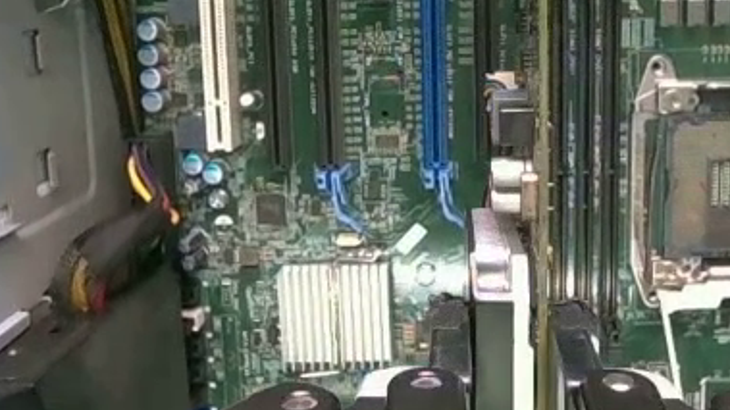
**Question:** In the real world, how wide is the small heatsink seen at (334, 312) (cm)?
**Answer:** approximately 4.5 cm

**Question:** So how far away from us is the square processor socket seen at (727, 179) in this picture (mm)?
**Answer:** approximately 304 mm

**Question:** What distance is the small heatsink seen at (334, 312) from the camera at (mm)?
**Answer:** approximately 305 mm

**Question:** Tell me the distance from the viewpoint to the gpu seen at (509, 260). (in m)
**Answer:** approximately 0.146 m

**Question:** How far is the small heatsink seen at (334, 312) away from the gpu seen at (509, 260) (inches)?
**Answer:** approximately 7.1 in

